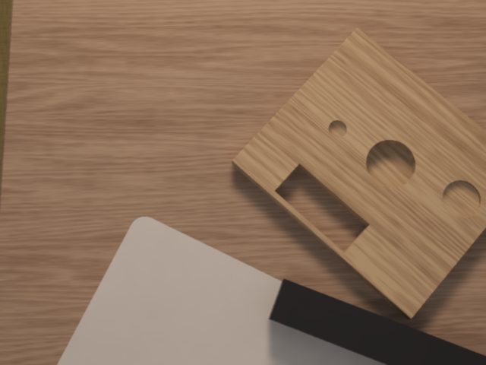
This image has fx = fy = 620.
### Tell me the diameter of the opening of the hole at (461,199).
3.4 cm

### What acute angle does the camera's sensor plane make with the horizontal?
13°

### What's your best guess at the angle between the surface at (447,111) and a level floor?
0°

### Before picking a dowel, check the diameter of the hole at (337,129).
1.6 cm

